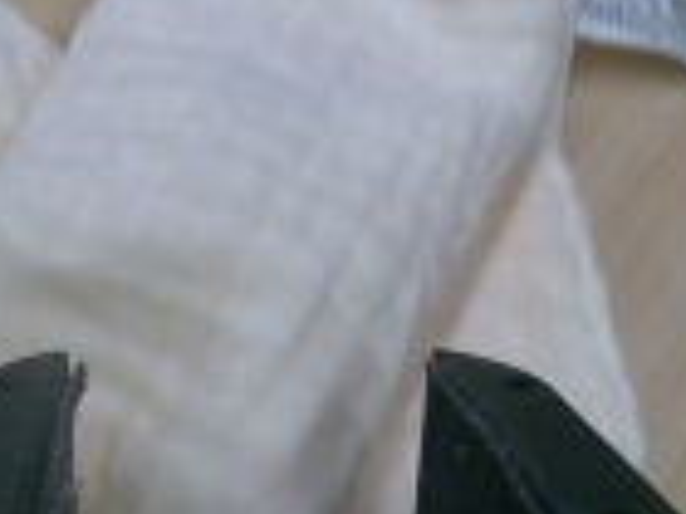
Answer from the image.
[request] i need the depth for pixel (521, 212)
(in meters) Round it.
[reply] 0.19 m
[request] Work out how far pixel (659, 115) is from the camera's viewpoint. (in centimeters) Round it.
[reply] 22 cm
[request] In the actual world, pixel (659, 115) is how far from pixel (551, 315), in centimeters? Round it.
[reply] 6 cm
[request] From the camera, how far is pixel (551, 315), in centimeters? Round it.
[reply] 18 cm
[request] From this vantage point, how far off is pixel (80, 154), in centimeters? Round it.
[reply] 14 cm
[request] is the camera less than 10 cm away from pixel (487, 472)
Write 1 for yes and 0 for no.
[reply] 1
